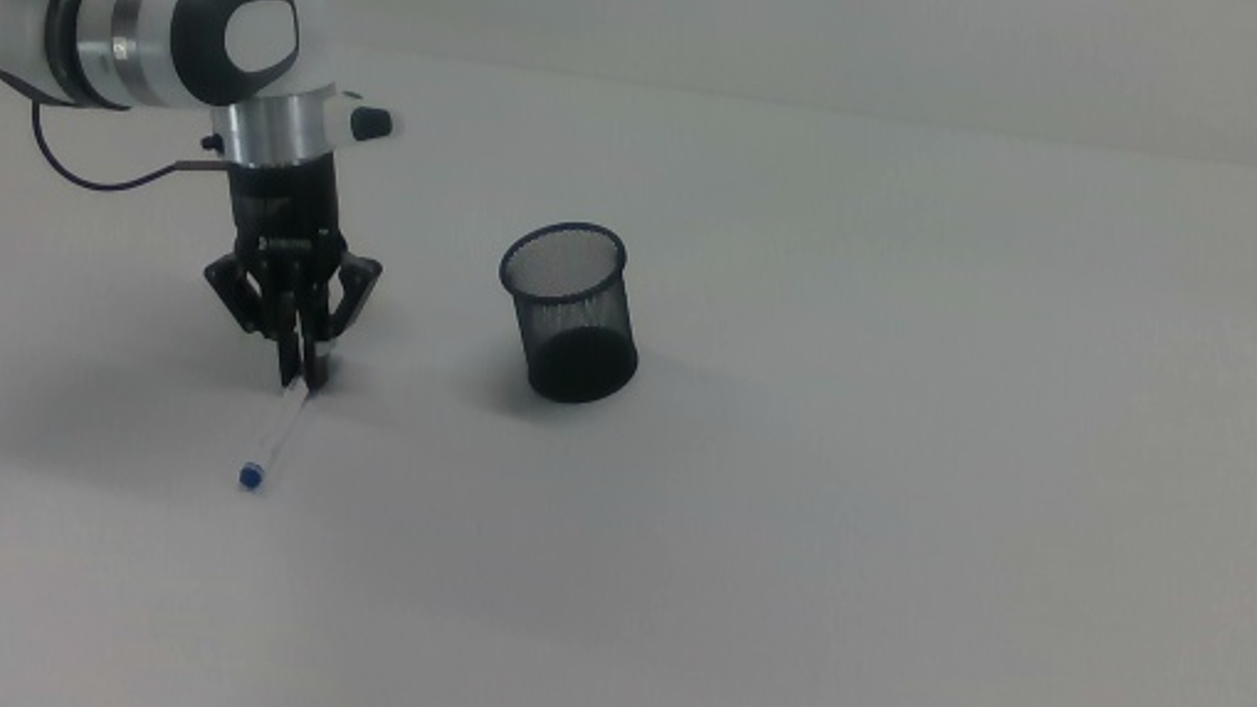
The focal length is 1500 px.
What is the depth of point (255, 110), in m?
1.024
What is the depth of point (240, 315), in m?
1.108
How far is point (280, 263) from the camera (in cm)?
108.9
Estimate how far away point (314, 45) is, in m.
1.044
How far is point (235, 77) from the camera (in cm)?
94.8
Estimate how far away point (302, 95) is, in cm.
103.4
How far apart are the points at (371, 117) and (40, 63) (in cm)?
22.7
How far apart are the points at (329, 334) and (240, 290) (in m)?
0.078
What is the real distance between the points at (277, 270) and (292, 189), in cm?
7.5
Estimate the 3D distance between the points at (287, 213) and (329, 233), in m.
0.038
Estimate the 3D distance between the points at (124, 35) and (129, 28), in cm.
0.6
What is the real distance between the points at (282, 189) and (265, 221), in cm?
2.7
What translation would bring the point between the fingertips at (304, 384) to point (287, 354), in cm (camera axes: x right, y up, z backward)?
-1.0, 2.4, 1.1
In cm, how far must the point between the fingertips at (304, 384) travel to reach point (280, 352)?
3.4
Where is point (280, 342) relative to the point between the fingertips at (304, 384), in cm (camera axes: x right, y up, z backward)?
-1.6, 3.3, 1.3
